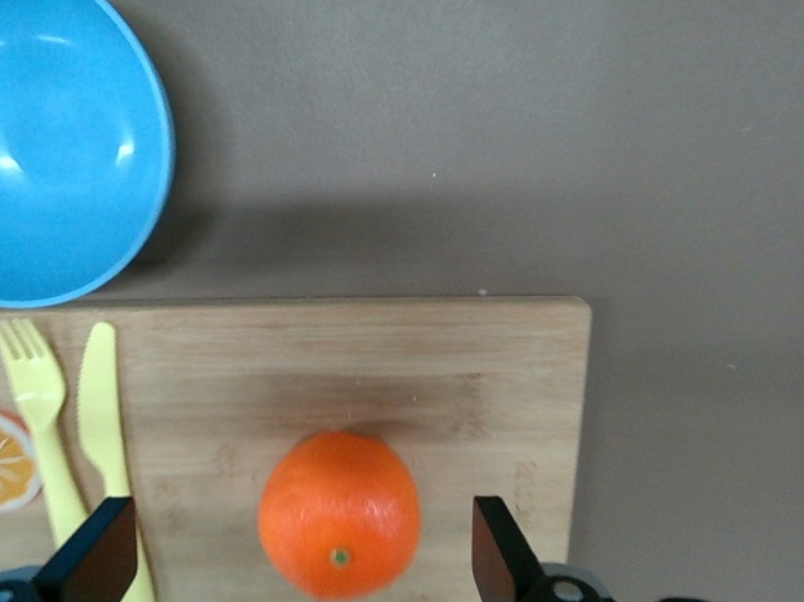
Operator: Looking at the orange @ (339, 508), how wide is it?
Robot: 2.9 in
